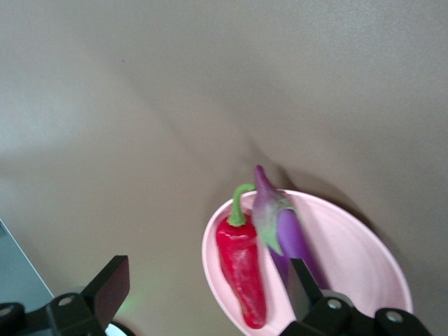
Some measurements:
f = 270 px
Operator: How far left/right must the TCP travel to sit in line with the chili?
Robot: 25 millimetres right to line up with the chili.
Operator: Distance the end effector must still advance to draw level with the chili?
Robot: Roughly 106 millimetres.
